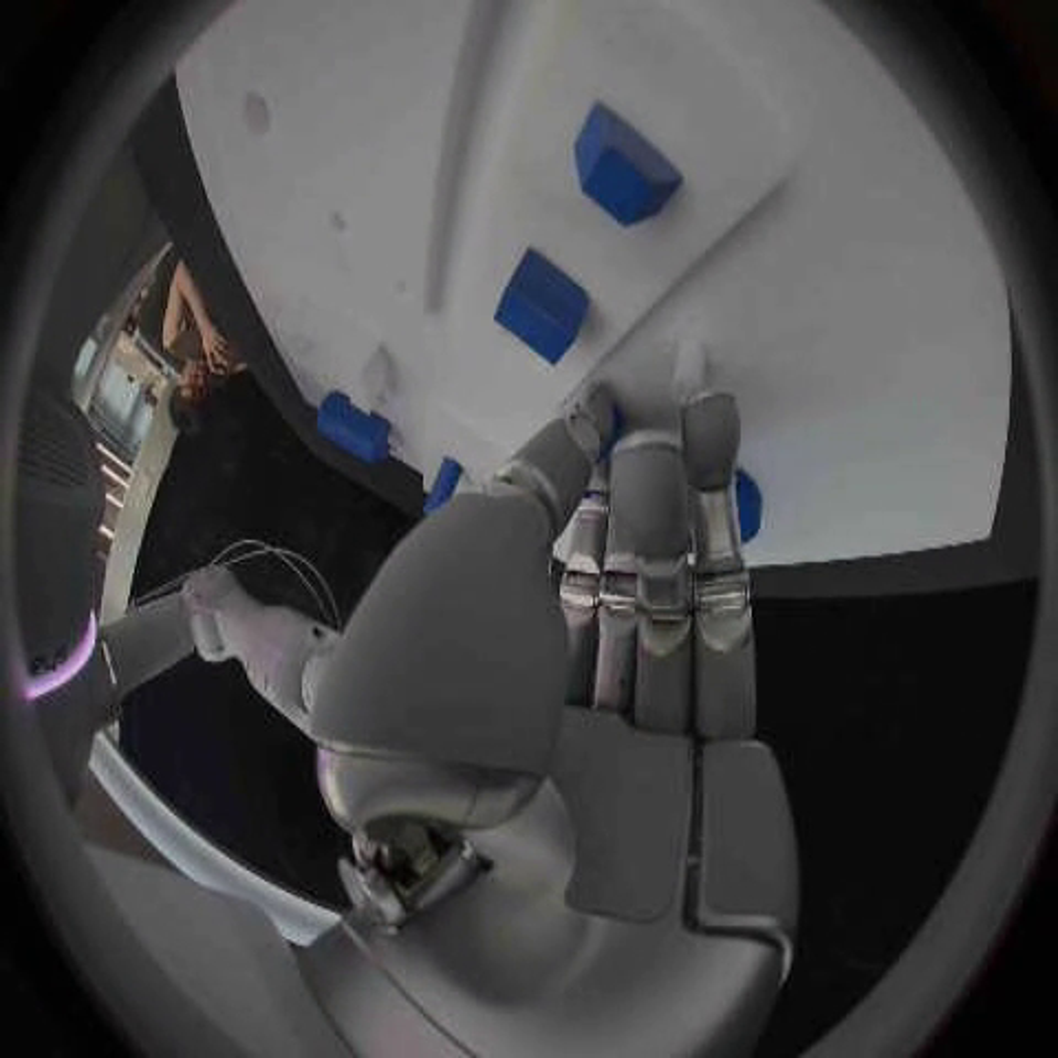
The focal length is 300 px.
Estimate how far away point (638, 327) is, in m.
0.08
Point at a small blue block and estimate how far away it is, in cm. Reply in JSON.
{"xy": [541, 303], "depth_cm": 6.7}
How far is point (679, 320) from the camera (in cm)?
7.5
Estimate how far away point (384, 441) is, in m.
0.25
